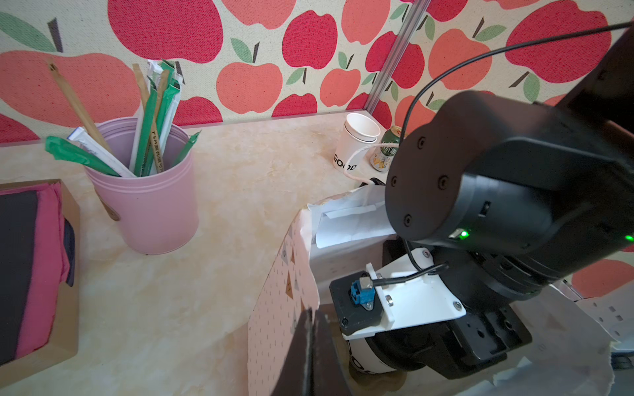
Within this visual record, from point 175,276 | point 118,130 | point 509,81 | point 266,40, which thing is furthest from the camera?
point 509,81

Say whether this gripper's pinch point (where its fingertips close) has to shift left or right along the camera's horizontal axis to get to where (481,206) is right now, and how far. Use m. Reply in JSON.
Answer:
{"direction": "right", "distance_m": 0.070}

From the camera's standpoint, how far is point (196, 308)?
31.1 cm

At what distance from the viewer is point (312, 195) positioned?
0.514m

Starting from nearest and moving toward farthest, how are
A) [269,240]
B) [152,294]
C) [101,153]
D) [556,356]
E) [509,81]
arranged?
[556,356]
[101,153]
[152,294]
[269,240]
[509,81]

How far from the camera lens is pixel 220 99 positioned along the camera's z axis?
1.857 feet

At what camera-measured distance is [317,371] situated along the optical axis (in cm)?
6.3

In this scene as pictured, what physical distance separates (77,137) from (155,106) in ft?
0.306

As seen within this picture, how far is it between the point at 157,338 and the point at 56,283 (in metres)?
0.123

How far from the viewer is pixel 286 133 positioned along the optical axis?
0.634 meters

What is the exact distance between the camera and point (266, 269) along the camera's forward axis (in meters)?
0.376

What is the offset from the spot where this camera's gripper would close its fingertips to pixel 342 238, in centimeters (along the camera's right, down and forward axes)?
(2.7, -1.5, 9.6)

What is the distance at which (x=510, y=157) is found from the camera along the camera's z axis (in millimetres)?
82

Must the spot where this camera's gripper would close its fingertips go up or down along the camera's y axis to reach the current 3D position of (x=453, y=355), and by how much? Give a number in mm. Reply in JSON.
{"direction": "down", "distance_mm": 60}

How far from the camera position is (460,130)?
9.1cm

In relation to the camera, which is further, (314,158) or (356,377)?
(314,158)

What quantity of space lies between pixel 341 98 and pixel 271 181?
1.623ft

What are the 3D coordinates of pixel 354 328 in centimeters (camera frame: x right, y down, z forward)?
(2.8, 8.4, 14.8)

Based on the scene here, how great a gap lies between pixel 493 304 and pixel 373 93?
0.883 m

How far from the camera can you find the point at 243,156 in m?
0.524

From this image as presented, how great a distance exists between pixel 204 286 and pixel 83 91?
1.333ft

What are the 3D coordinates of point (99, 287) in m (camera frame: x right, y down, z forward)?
(-0.279, 0.116, 0.292)

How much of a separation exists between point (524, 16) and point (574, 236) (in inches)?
28.88

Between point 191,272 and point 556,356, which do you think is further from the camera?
point 191,272

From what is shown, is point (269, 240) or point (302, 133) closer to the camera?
point (269, 240)

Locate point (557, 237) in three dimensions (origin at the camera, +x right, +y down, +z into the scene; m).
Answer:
(0.130, 0.022, 0.117)

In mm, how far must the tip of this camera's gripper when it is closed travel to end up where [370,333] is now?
86
